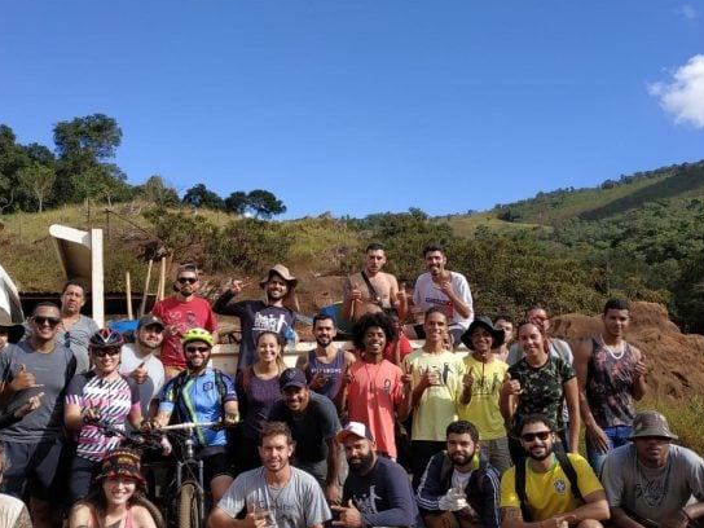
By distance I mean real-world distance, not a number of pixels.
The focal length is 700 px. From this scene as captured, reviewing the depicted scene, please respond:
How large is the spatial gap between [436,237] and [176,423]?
1681 cm

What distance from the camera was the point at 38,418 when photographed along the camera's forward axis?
14.0ft

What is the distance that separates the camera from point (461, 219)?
79.1 m

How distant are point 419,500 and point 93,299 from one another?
3.26m

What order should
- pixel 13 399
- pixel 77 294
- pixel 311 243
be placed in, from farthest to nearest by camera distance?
pixel 311 243 > pixel 77 294 > pixel 13 399

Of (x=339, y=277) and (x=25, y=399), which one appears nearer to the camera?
(x=25, y=399)

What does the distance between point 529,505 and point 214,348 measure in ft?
8.93

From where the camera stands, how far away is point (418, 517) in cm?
447

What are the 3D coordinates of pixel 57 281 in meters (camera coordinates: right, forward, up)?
(-7.23, 16.87, -0.42)

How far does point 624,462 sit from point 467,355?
4.33 ft

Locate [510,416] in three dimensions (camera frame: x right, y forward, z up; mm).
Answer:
(1104, 4944, -1065)

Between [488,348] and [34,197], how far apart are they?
117 ft

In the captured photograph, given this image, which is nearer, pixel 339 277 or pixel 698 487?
pixel 698 487

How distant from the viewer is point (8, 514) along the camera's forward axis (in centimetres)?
338

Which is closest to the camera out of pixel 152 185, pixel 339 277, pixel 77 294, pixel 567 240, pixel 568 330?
pixel 77 294

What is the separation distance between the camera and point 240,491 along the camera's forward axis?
4.15m

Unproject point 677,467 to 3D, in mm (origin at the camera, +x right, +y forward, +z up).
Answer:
(2043, 4503, -1286)

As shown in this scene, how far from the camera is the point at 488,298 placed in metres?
14.6

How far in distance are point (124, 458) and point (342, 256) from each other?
55.9 feet

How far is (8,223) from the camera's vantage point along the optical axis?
27.1 meters

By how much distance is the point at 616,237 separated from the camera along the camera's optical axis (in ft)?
125

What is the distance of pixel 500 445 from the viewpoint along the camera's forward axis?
4.94m

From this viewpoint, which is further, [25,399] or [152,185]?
[152,185]
